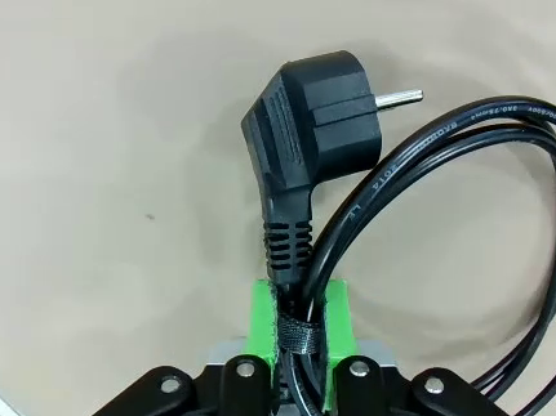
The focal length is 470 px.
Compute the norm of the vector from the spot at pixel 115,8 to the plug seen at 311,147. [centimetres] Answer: Around 9.2 centimetres, point to point.
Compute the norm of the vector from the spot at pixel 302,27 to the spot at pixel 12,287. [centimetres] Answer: Around 16.7 centimetres, point to point.
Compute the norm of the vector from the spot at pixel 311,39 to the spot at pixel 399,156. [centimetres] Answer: Around 5.7 centimetres, point to point.
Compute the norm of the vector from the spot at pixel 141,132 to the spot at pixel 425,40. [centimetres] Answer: Around 11.0 centimetres, point to point.
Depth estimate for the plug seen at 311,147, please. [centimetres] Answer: I'd say 12.2 centimetres.
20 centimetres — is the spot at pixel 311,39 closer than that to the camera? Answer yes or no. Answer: yes
